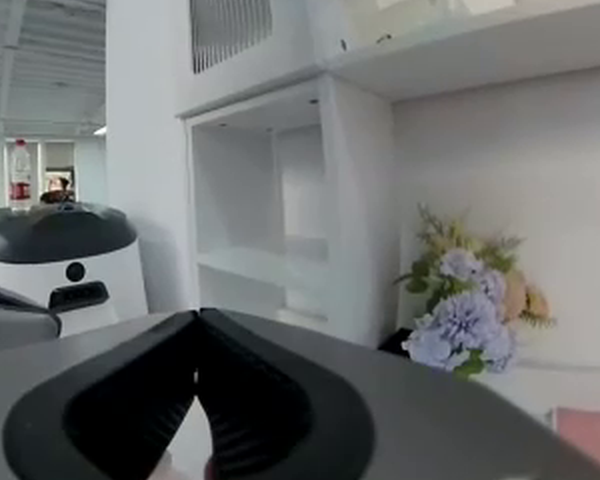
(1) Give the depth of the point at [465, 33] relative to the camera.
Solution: Around 0.255 m.
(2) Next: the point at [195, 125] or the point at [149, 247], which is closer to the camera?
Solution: The point at [195, 125].
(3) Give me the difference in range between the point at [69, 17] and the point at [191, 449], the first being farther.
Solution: Around 1.098 m.
